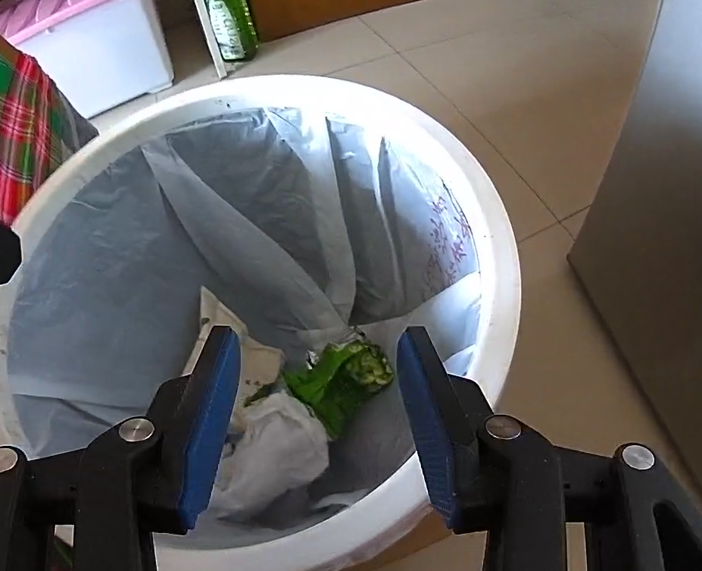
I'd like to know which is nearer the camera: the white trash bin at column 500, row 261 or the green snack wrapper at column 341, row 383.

The white trash bin

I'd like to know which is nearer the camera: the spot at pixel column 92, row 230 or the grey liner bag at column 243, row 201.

The spot at pixel column 92, row 230

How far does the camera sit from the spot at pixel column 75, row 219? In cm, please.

22.4 centimeters

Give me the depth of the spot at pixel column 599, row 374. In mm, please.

592 millimeters

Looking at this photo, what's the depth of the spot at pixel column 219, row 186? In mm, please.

277 millimeters

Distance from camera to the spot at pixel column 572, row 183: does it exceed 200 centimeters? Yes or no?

No

